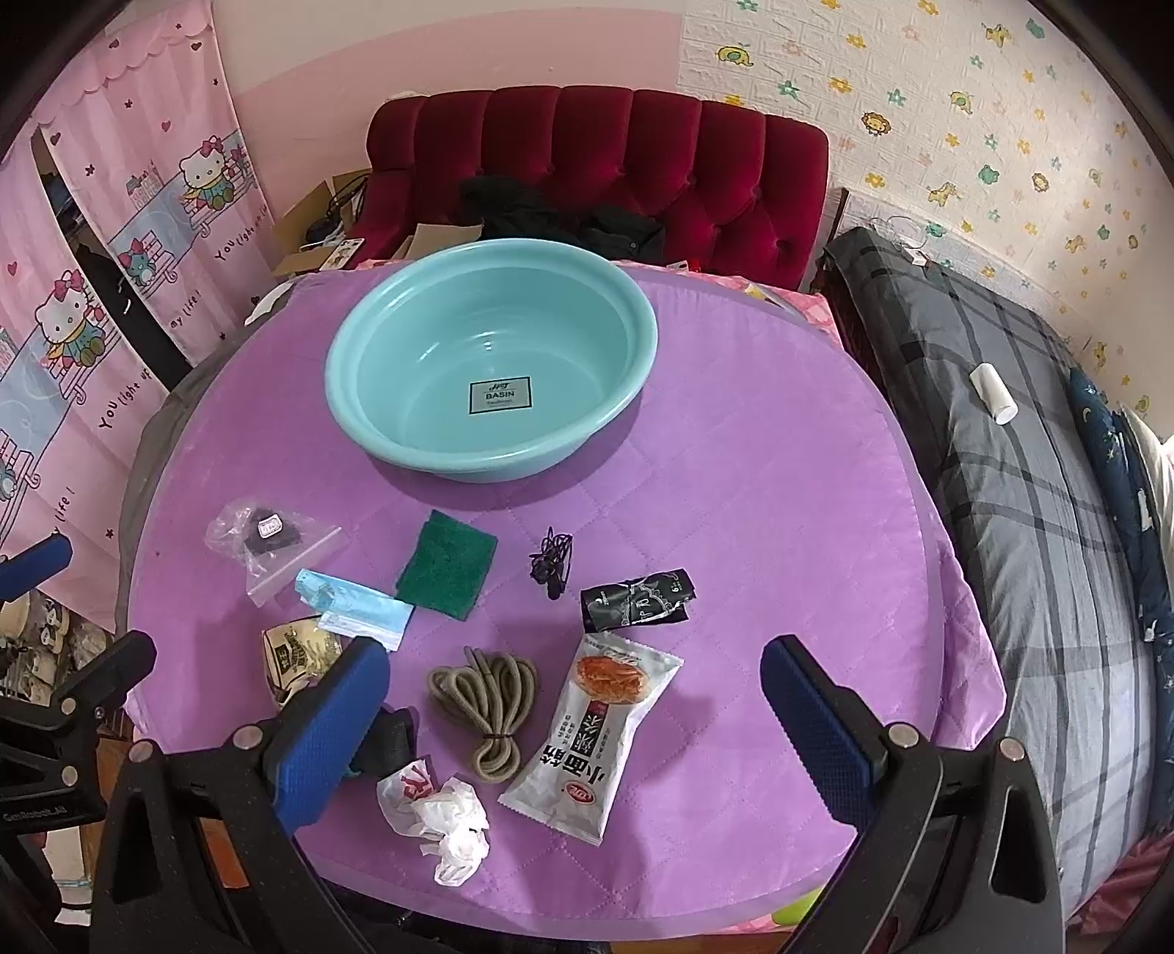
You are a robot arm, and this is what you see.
Find the true width of the black packet @ <646, 601>. [centimetres] Tell me briefly. -> Best guess: 3.2cm.
Give me the longest visible dimension of the black packet @ <646, 601>. [centimetres] Tell me briefly. -> Best guess, 7.9cm.
I want to know how far the black packet @ <646, 601> is from the round turquoise plastic basin @ <486, 359>. [centimetres] Tell me briefly. -> approx 28.9cm
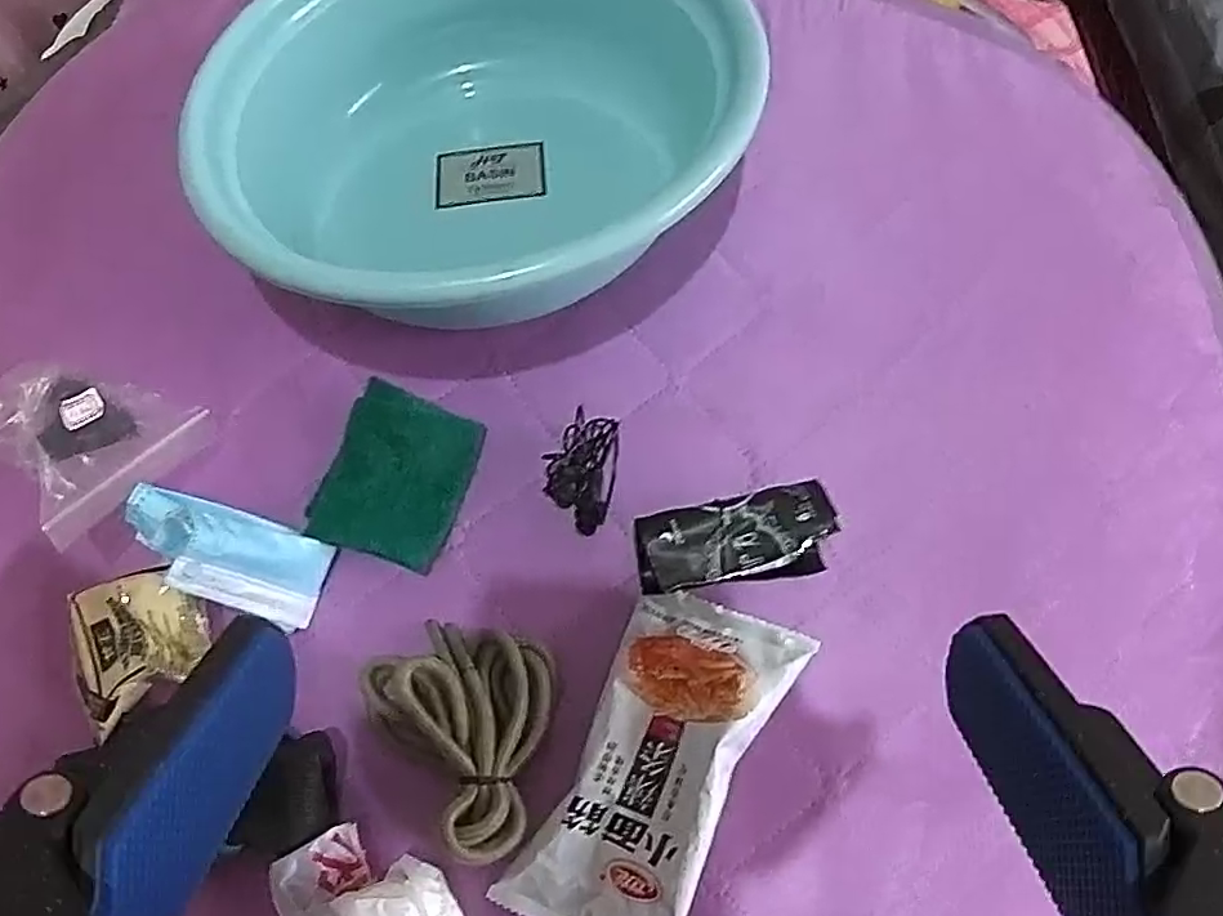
I want to know how far the black packet @ <753, 537> is from the snack packet @ <610, 870>. [centimetres] Tell me briefly. -> approx 13.9cm
